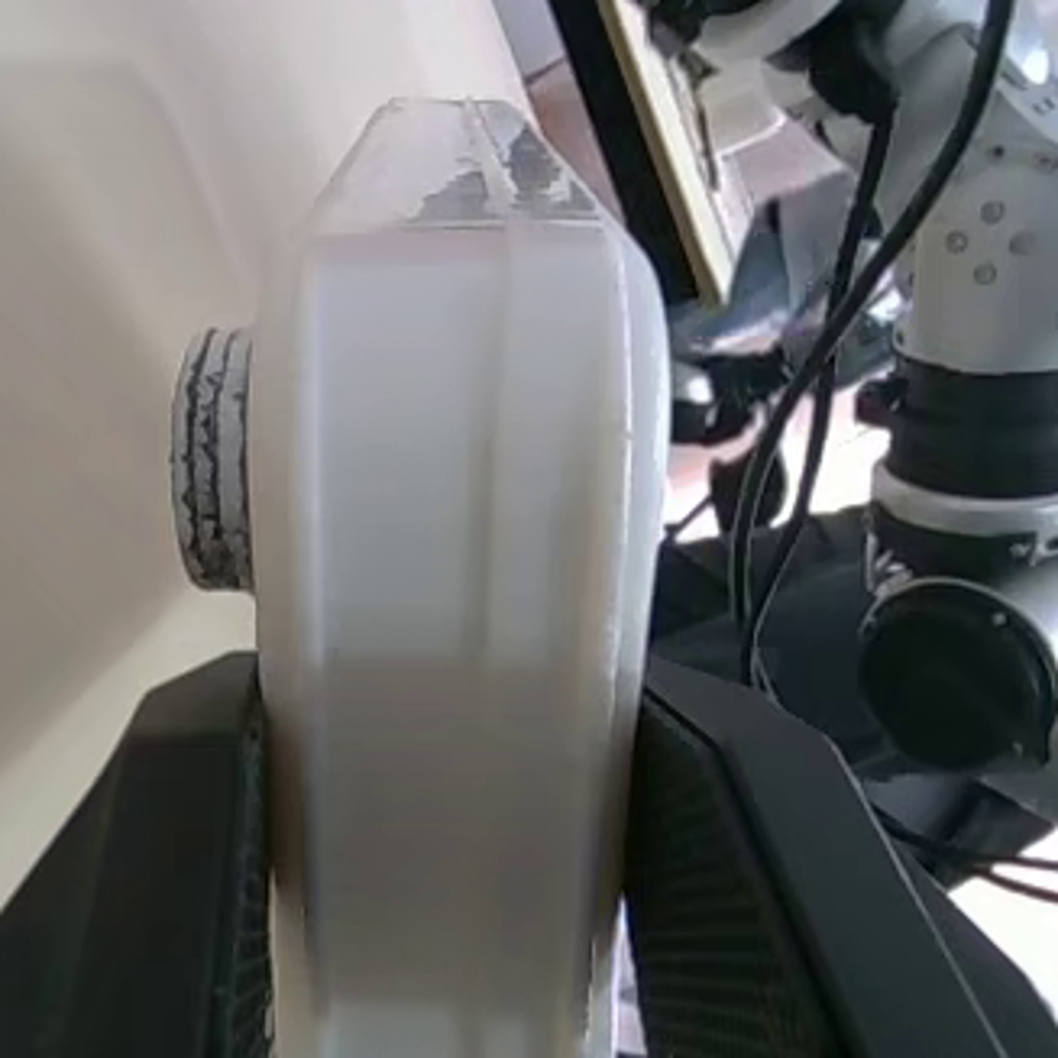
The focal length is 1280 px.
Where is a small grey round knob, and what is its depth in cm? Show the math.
Pixel: (205, 457)
Edge pixels: (211, 331), (211, 587)
Apparent size = 587 - 331 = 256 px
Physical size ~ 2.0 cm
Depth = focal length * physical size / apparent size = 1280 * 2.0 / 256 = 10.0 cm
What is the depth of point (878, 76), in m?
0.324
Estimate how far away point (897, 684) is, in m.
0.409
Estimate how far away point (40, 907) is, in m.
0.070
